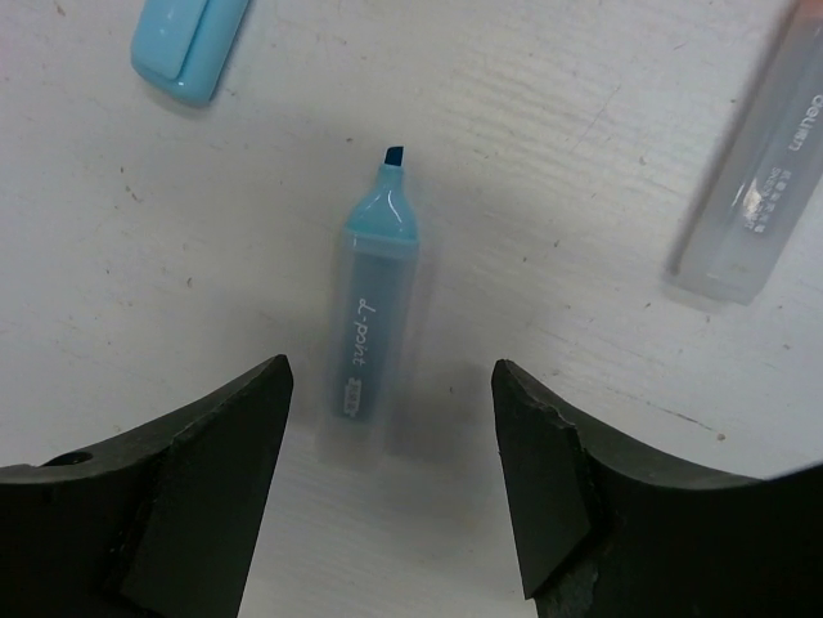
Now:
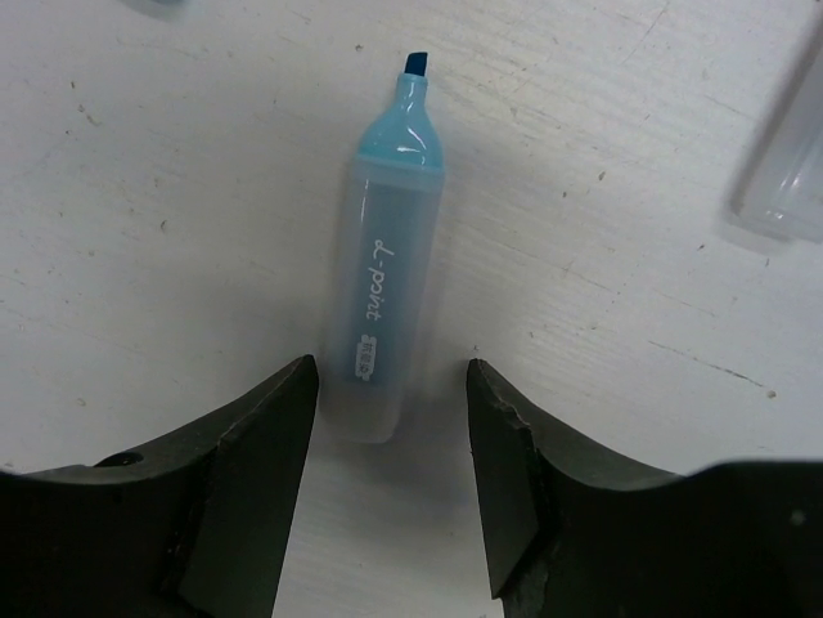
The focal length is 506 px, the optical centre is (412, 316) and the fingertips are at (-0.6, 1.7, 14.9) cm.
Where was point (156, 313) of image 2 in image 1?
[181, 354]
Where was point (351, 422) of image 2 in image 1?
[338, 451]
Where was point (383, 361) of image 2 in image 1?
[368, 400]
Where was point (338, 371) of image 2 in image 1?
[329, 407]
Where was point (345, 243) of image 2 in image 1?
[337, 300]
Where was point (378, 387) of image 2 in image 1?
[363, 422]
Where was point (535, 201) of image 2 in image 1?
[499, 264]
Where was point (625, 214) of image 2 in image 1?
[578, 276]
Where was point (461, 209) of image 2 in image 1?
[435, 271]
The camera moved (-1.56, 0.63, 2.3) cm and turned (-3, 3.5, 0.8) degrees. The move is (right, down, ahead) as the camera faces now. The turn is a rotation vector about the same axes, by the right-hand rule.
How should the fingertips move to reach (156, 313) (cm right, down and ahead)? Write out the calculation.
Same point in image 1: (181, 354)
Lens distortion: small
Corrected for the turn = (181, 354) rotated by (3, -3.5, -0.8) degrees = (144, 332)
Disparity in y = 332 − 313 = 19 px
Pixels from centre = 332 − 316 = 16 px
Depth = (focal length × move down − pixels from centre × move ahead) ÷ disparity = (506 × 0.63 − 16 × 2.3) ÷ 19 = (318.78 − 36.8) ÷ 19 = 281.98 ÷ 19 = 14.8 cm
Right of the camera = (x − centre x) × depth ÷ focal length = (156 − 412) × 14.8 ÷ 506 = -7.5 cm
Down from the camera = (y − centre y) × depth ÷ focal length = (313 − 316) × 14.8 ÷ 506 = -0.1 cm
Offset = (right, down, depth) − fingertips = (-7.5, -0.1, 14.8) − (-0.6, 1.7, 14.9) = (-6.9, -1.8, -0.1) cm
Between the fingers? no
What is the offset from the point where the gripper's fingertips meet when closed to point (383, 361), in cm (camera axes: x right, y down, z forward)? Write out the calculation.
Same point in image 1: (368, 400)
Lens distortion: small
Corrected for the turn = (368, 400) rotated by (3, -3.5, -0.8) degrees = (338, 374)
Disparity in x = 338 − 383 = -45 px
Pixels from centre = 338 − 412 = -74 px
Depth = (focal length × move right − pixels from centre × move ahead) ÷ disparity = (506 × (-1.56) − (-74) × 2.3) ÷ (-45) = (-789.36 − (-170.2)) ÷ (-45) = -619.16 ÷ (-45) = 13.8 cm
Right of the camera = (x − centre x) × depth ÷ focal length = (383 − 412) × 13.8 ÷ 506 = -0.8 cm
Down from the camera = (y − centre y) × depth ÷ focal length = (361 − 316) × 13.8 ÷ 506 = 1.2 cm
Offset = (right, down, depth) − fingertips = (-0.8, 1.2, 13.8) − (-0.6, 1.7, 14.9) = (-0.2, -0.5, -1.1) cm
Between the fingers? maybe
